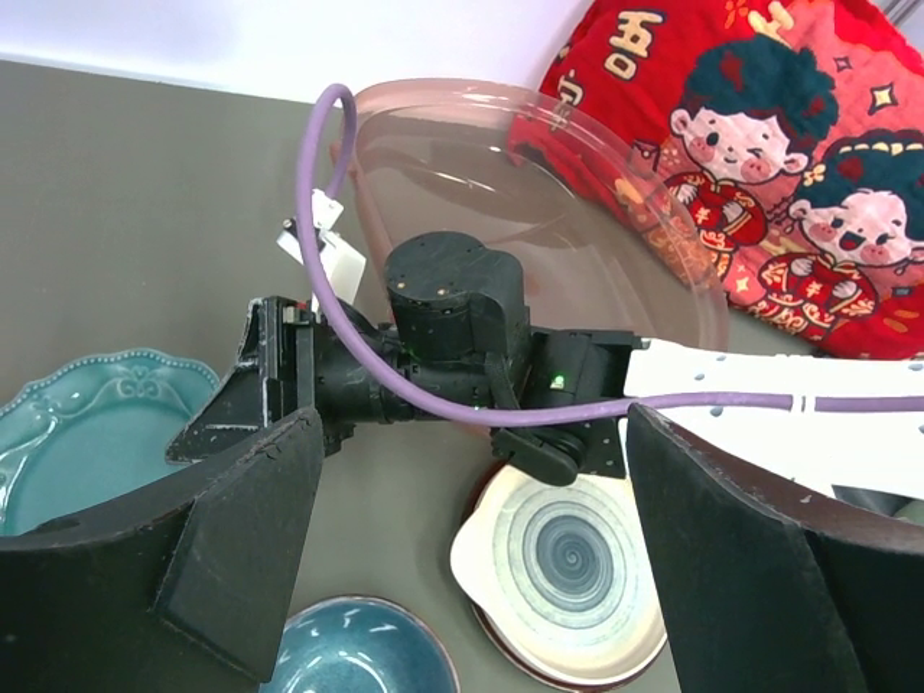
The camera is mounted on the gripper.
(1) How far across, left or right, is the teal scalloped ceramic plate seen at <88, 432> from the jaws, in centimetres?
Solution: 28.6 cm left
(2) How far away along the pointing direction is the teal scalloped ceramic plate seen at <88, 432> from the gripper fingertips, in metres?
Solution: 0.135 m
